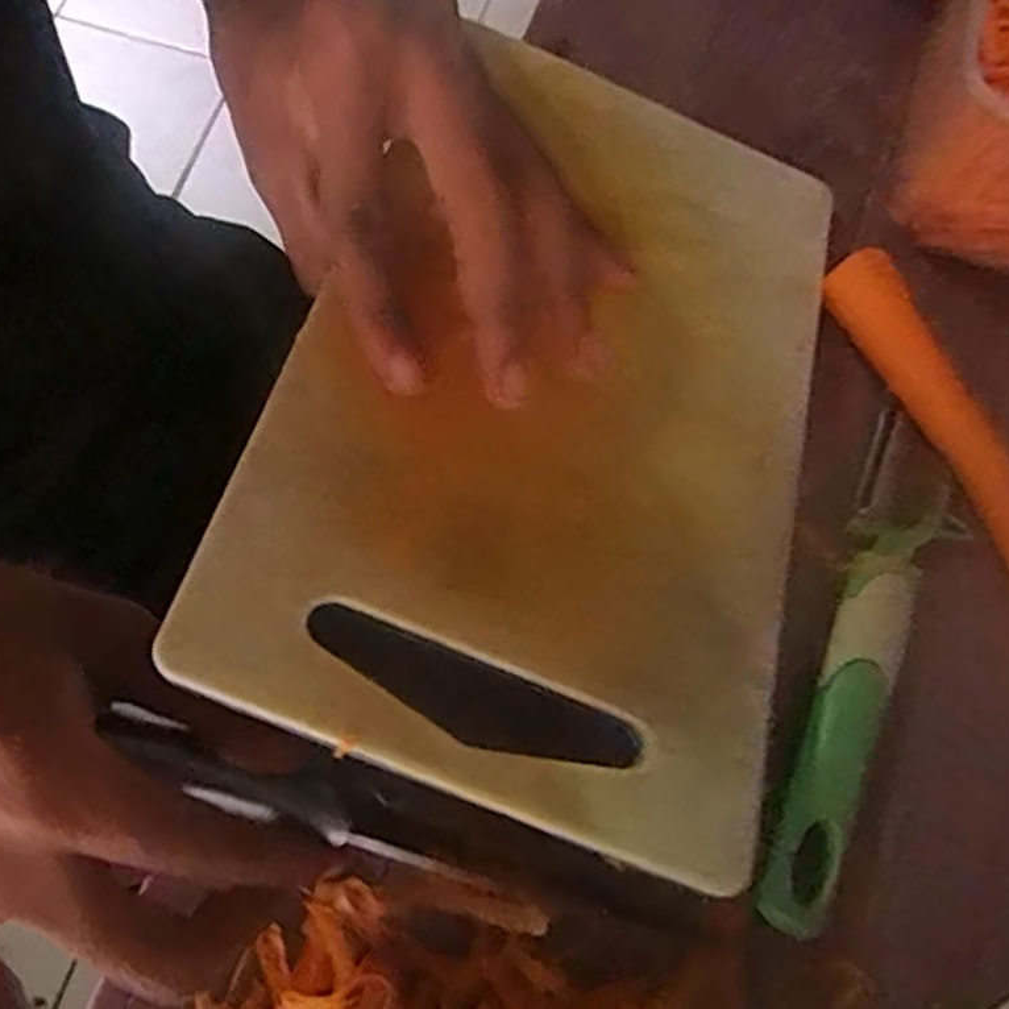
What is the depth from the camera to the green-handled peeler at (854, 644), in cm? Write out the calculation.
Opposite edges: (927, 442), (772, 925)
Actual span across the view ≈ 14.8 cm
Apparent span = √((927 − 772)² + (925 − 442)²) = 507 px
Focal length ≈ 880 px
Depth = focal length × actual span ÷ apparent span = 880 × 14.8 ÷ 507 = 25.7 cm
